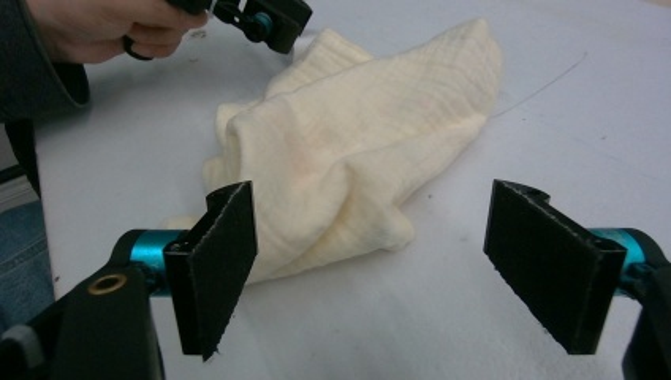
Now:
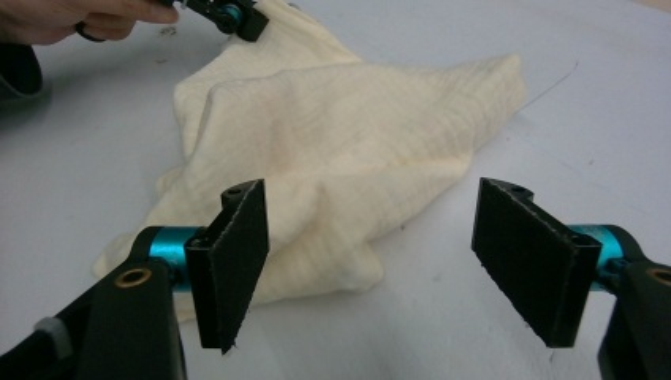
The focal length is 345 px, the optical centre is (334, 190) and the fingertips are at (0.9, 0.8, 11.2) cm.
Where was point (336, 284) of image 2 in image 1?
[375, 243]
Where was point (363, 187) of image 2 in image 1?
[381, 162]
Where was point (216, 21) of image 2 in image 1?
[244, 29]
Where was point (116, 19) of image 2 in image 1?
[161, 33]
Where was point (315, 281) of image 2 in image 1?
[356, 244]
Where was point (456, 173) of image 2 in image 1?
[463, 137]
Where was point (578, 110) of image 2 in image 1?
[588, 93]
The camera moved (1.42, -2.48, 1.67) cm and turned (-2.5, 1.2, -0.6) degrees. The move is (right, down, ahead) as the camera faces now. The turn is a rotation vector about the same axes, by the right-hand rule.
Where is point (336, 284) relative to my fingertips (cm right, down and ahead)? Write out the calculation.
Same point in image 1: (375, 243)
Lens distortion: small
Corrected for the turn = (375, 243) rotated by (2.5, -1.2, 0.6) degrees = (367, 228)
Parallax in y = 228 - 284 = -56 px
Pixels from centre = 228 - 190 = 38 px
Depth = (focal length * move down - pixels from centre * move ahead) / parallax = (345 * (-2.48) - 38 * 1.67) / (-56) = (-855.6 - 63.46) / (-56) = -919.06 / (-56) = 16.4 cm
Right of the camera = (x - centre x) * depth / focal length = (336 - 334) * 16.4 / 345 = 0.1 cm
Down from the camera = (y - centre y) * depth / focal length = (284 - 190) * 16.4 / 345 = 4.5 cm
Offset = (right, down, depth) - fingertips = (0.1, 4.5, 16.4) - (0.9, 0.8, 11.2) = (-0.8, 3.7, 5.2) cm
If I closed now, would that point be between the fingertips? no
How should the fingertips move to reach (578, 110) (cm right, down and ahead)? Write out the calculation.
Same point in image 1: (588, 93)
Lens distortion: small
Corrected for the turn = (588, 93) rotated by (2.5, -1.2, 0.6) degrees = (581, 81)
Parallax in y = 81 - 110 = -29 px
Pixels from centre = 81 - 190 = -109 px
Depth = (focal length * move down - pixels from centre * move ahead) / parallax = (345 * (-2.48) - (-109) * 1.67) / (-29) = (-855.6 - (-182.03)) / (-29) = -673.57 / (-29) = 23.2 cm
Right of the camera: about 16.6 cm
Down from the camera: about -5.5 cm
Offset = (right, down, depth) - fingertips = (16.6, -5.5, 23.2) - (0.9, 0.8, 11.2) = (15.7, -6.3, 12.0) cm
If I closed now, would that point be between the fingertips? no
